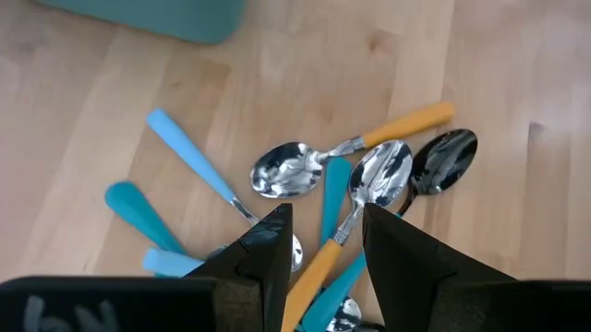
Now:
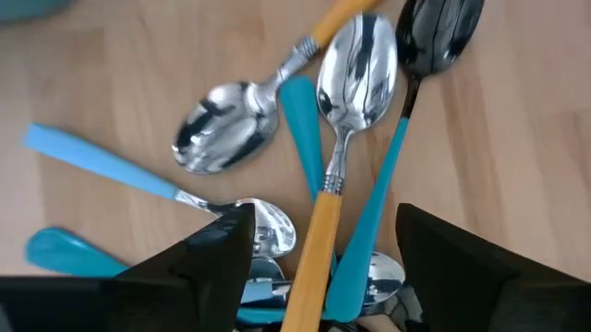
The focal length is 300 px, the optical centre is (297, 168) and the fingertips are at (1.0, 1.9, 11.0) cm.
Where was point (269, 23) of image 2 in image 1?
[336, 115]
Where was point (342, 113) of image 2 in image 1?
[363, 195]
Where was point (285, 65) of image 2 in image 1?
[338, 148]
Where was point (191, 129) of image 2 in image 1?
[266, 162]
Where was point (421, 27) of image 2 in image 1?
[429, 164]
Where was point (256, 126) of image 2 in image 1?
[311, 178]
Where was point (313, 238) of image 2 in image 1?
[312, 269]
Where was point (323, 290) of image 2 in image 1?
[306, 307]
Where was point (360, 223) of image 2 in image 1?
[344, 273]
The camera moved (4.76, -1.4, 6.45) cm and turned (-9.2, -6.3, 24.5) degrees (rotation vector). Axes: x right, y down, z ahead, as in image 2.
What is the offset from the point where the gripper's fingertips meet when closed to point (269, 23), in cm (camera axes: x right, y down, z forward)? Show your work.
Same point in image 1: (336, 115)
Lens distortion: small
Corrected for the turn = (336, 115) rotated by (9.2, 6.3, -24.5) degrees = (334, 44)
Disparity in x = 334 − 269 = 65 px
Pixels from centre = 334 − 297 = 37 px
Depth = (focal length × move right − pixels from centre × move ahead) ÷ disparity = (300 × 4.76 − 37 × 6.45) ÷ 65 = (1428 − 238.65) ÷ 65 = 1189.35 ÷ 65 = 18.3 cm
Right of the camera = (x − centre x) × depth ÷ focal length = (269 − 297) × 18.3 ÷ 300 = -1.7 cm
Down from the camera = (y − centre y) × depth ÷ focal length = (23 − 168) × 18.3 ÷ 300 = -8.8 cm
Offset = (right, down, depth) − fingertips = (-1.7, -8.8, 18.3) − (1.0, 1.9, 11.0) = (-2.7, -10.7, 7.3) cm
Between the fingers? no
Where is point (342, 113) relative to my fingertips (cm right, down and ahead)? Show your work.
Same point in image 1: (363, 195)
Lens distortion: small
Corrected for the turn = (363, 195) rotated by (9.2, 6.3, -24.5) degrees = (393, 110)
Disparity in x = 393 − 342 = 51 px
Pixels from centre = 393 − 297 = 96 px
Depth = (focal length × move right − pixels from centre × move ahead) ÷ disparity = (300 × 4.76 − 96 × 6.45) ÷ 51 = (1428 − 619.2) ÷ 51 = 808.8 ÷ 51 = 15.9 cm
Right of the camera = (x − centre x) × depth ÷ focal length = (342 − 297) × 15.9 ÷ 300 = 2.4 cm
Down from the camera = (y − centre y) × depth ÷ focal length = (113 − 168) × 15.9 ÷ 300 = -2.9 cm
Offset = (right, down, depth) − fingertips = (2.4, -2.9, 15.9) − (1.0, 1.9, 11.0) = (1.4, -4.8, 4.9) cm
Between the fingers? no
